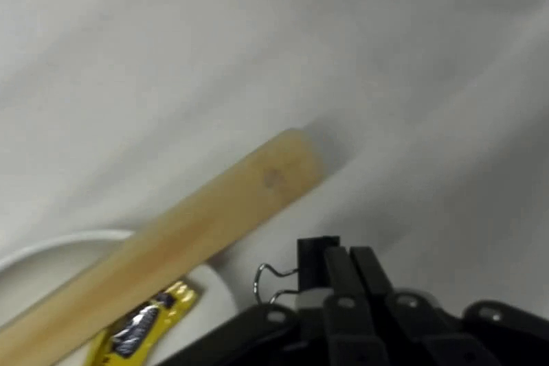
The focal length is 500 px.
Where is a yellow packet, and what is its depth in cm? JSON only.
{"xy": [119, 356], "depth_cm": 19.8}
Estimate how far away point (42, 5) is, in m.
0.168
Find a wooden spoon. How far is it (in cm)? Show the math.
Position in the image: (161, 247)
Endpoints: (57, 289), (90, 337)
Size in pixels = sqrt((90 - 57)^2 + (337 - 289)^2) = 58 px
Physical size: about 2.1 cm
Distance = focal length * physical size / size in pixels = 500 * 2.1 / 58 = 18.1 cm
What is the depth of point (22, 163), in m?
0.180
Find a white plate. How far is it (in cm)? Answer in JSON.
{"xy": [24, 267], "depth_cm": 18.3}
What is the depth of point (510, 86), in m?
0.255
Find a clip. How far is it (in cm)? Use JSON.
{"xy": [314, 260], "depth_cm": 18.8}
